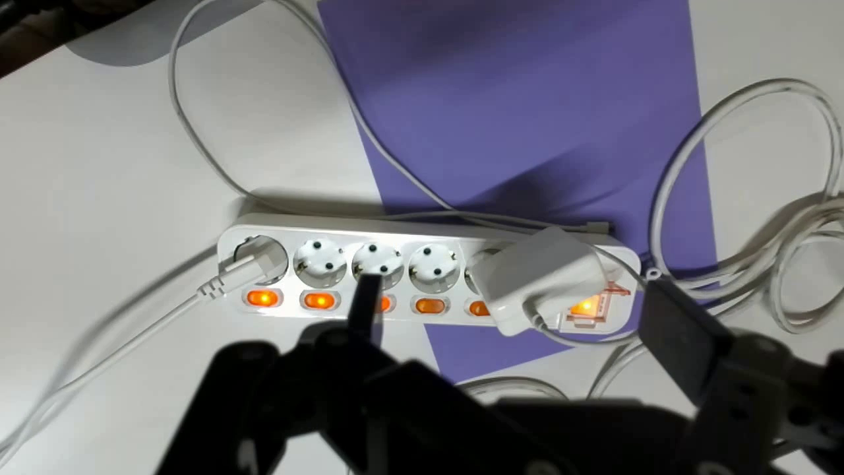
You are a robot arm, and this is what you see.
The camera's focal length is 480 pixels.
width of the white charger in scene: 7.2 cm
the white charger z distance from camera: 29.1 cm
